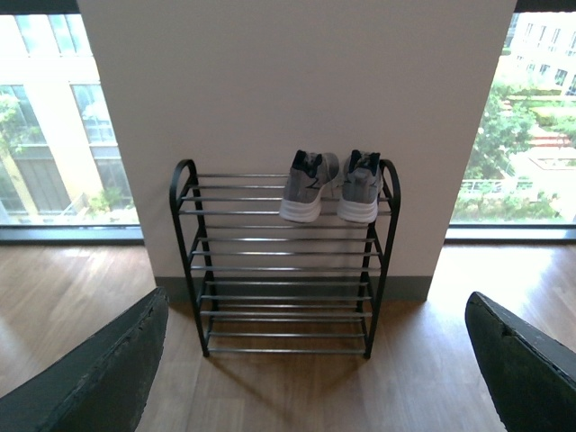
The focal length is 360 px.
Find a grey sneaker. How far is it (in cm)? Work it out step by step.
Location: (312, 170)
Opposite edges: (297, 221), (319, 154)
Size in the image = sqrt((319 - 297)**2 + (221 - 154)**2) = 71 px
Actual size ~ 15.3 cm
Distance from the camera = focal length * actual size / size in the image = 360 * 15.3 / 71 = 77.6 cm
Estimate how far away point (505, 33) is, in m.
0.68
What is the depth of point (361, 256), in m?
1.05
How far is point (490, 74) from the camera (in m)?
0.71
